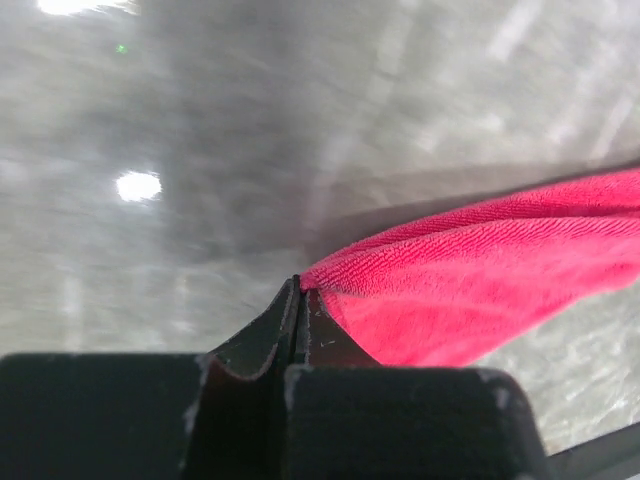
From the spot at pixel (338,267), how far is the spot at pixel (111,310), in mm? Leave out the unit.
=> 96
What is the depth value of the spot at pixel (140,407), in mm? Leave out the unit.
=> 31
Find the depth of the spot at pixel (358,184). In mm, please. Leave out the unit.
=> 163
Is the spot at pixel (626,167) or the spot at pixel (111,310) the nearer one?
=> spot at pixel (111,310)
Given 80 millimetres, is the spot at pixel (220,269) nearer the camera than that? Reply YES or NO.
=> NO
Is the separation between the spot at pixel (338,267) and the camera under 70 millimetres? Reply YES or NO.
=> NO
